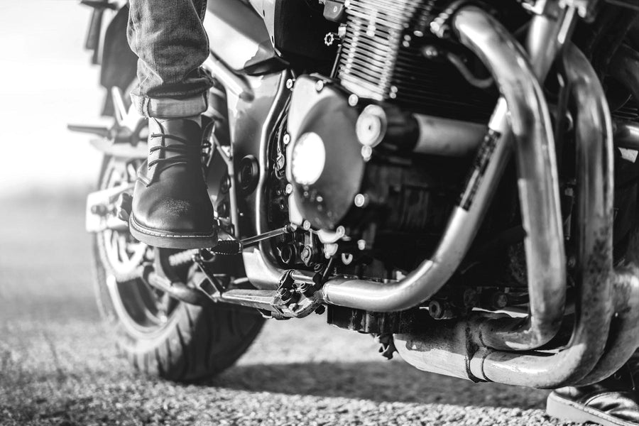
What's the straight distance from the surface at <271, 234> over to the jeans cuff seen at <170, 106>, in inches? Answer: ~10.8 in.
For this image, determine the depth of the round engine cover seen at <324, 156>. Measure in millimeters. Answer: ~1370 mm.
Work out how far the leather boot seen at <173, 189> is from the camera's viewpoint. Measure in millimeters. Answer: ~1630 mm.
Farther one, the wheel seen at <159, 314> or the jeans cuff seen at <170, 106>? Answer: The wheel.
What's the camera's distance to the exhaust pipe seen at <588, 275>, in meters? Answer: ~1.278 m.
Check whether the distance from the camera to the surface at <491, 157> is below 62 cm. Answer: No.
